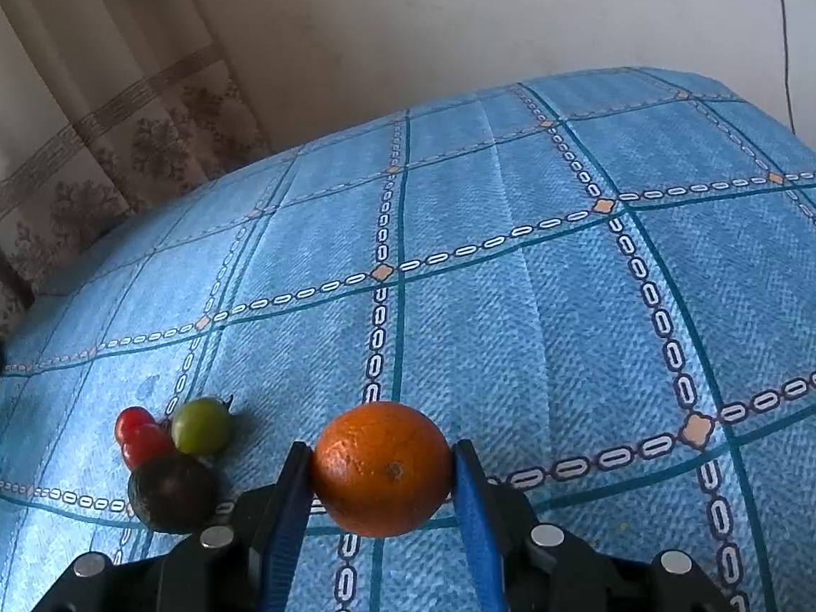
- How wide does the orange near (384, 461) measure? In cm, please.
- Approximately 3.7 centimetres.
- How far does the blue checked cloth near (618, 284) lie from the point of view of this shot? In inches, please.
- Approximately 6.7 inches.
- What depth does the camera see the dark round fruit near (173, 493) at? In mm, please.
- Approximately 164 millimetres.
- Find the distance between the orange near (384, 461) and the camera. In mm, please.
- Approximately 108 millimetres.
